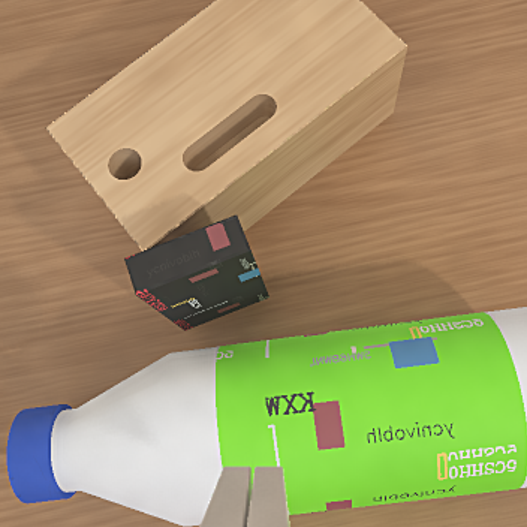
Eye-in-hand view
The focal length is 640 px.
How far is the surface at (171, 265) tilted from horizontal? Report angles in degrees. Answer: 0 deg.
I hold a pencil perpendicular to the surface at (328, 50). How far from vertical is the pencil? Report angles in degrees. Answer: 0 deg.
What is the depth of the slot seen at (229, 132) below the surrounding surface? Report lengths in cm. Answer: 1.6 cm.
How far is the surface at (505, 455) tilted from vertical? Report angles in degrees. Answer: 53 deg.
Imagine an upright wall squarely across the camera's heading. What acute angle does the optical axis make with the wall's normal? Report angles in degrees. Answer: 74 deg.
